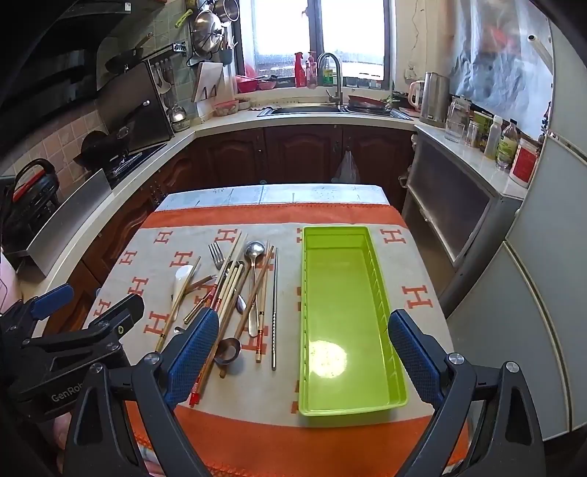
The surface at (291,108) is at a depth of 44.5 in.
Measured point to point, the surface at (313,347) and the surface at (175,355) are 9.3 in apart.
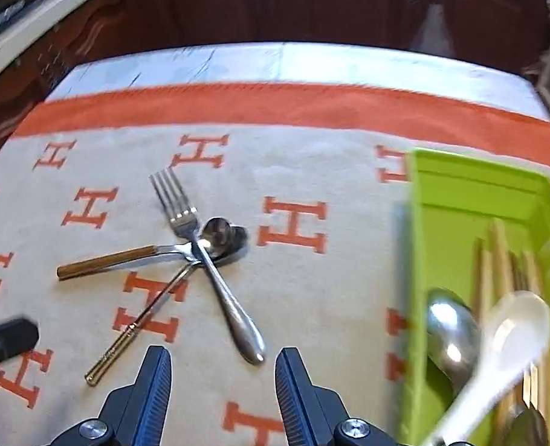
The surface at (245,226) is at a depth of 10.3 in.
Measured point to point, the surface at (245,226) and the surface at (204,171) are 2.8 in apart.
